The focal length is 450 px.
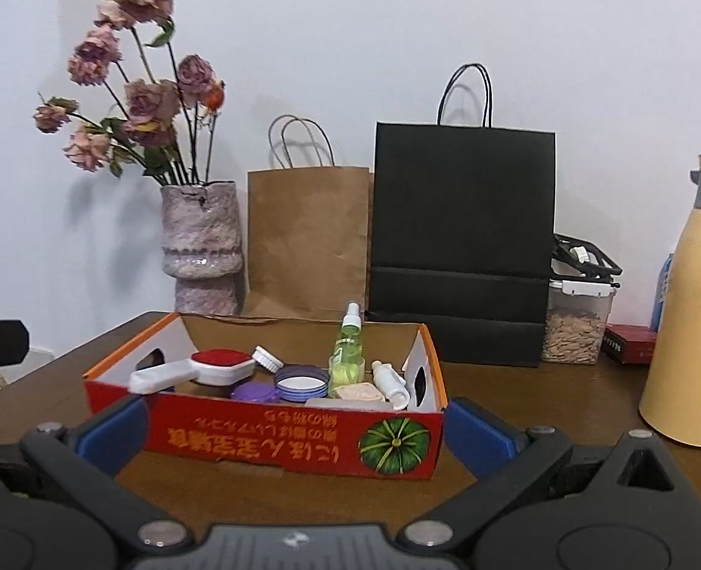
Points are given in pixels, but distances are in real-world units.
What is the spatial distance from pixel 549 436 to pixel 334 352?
445mm

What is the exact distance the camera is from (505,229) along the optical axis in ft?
1.924

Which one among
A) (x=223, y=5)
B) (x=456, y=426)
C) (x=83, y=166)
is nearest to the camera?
(x=456, y=426)

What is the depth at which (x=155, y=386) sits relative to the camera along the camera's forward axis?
1.155ft

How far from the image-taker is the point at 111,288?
863 mm

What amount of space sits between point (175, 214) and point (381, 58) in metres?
0.413

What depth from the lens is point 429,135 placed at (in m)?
0.590

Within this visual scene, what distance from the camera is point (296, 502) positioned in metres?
0.333

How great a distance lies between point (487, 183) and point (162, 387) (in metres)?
0.469

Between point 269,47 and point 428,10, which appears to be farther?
point 269,47

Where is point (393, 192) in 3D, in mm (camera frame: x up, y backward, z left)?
(126, -612, -60)

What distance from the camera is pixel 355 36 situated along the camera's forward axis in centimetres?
66.5

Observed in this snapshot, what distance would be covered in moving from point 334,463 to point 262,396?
13.7 centimetres

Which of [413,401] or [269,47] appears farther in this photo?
[269,47]

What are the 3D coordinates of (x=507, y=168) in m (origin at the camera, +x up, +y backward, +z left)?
(0.155, -0.572, -0.214)

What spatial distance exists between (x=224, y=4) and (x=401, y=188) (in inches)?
18.93

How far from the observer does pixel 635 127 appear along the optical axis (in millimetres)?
613

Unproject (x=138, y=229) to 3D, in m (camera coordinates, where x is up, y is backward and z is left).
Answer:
(0.112, -0.818, 0.413)

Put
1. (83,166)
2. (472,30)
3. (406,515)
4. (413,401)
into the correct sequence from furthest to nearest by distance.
(472,30), (83,166), (413,401), (406,515)

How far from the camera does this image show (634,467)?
0.253 feet

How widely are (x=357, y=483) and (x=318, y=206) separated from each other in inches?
16.95

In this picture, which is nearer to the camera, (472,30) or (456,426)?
(456,426)

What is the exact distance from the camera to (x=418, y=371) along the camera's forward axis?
1.631ft
